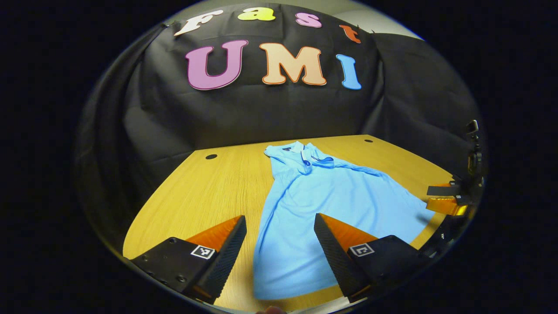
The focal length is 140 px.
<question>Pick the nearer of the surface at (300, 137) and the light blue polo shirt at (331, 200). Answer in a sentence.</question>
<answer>I'd say the light blue polo shirt at (331, 200).</answer>
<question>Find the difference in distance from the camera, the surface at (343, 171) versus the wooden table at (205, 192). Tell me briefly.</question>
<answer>6.3 centimeters more distance.</answer>
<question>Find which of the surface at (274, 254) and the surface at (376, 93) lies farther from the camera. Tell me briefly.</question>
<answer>Farther: the surface at (376, 93)</answer>
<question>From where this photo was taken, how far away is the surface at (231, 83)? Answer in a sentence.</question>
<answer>It's roughly 52.7 centimeters from the lens.</answer>
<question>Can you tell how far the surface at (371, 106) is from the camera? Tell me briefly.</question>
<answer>Depth: 68.9 centimeters.</answer>
